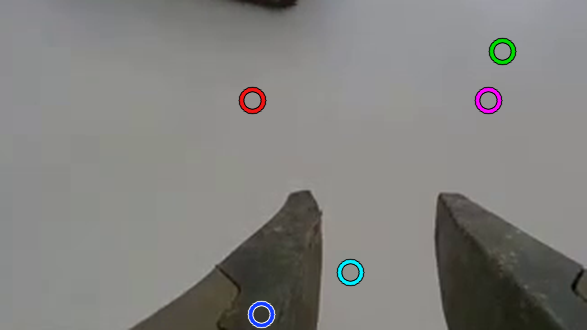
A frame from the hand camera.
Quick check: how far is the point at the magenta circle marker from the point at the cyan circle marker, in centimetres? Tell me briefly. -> Somewhere around 12.9 cm.
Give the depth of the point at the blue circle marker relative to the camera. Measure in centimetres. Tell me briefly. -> Somewhere near 6.4 cm.
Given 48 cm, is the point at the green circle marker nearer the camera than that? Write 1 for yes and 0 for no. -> 1
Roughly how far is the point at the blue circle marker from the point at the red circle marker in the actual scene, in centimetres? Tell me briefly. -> Just about 19.8 cm.
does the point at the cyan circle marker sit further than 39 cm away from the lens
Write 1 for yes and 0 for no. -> 0
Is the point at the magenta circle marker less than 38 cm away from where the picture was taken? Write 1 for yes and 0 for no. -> 1
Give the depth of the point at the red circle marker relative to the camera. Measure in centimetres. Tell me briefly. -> Maybe 25.6 cm.
